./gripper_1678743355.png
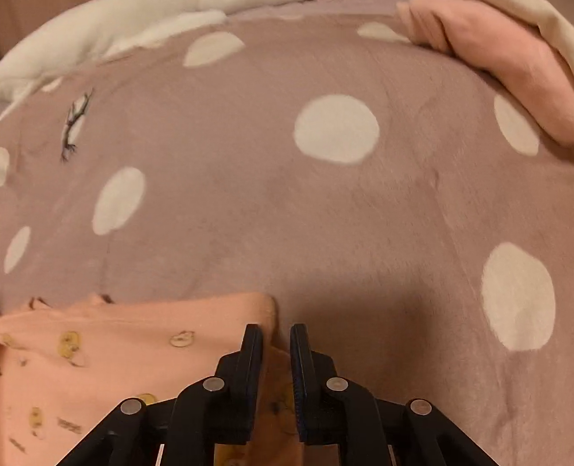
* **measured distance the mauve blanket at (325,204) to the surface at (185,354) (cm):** 12.2
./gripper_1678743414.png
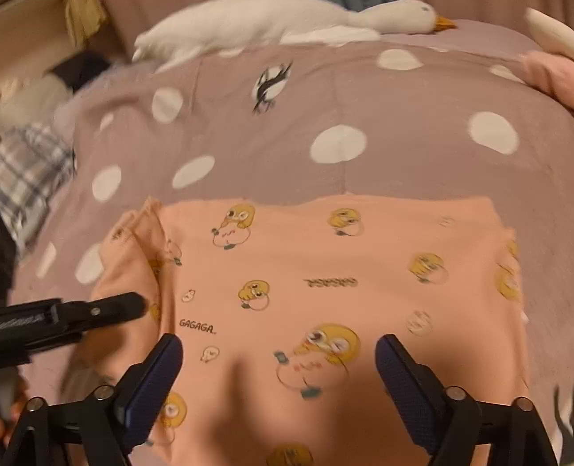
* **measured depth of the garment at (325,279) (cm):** 17.9
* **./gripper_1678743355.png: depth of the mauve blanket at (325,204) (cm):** 17.5
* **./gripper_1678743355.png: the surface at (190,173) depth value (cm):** 21.0
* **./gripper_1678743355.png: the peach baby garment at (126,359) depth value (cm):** 12.2
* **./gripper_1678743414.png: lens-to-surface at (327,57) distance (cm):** 37.1
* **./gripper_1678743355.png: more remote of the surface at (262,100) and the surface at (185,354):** surface at (262,100)
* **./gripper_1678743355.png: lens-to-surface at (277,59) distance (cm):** 22.8
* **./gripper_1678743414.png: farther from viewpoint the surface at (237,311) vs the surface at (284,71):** surface at (284,71)
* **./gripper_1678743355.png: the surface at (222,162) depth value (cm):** 20.9
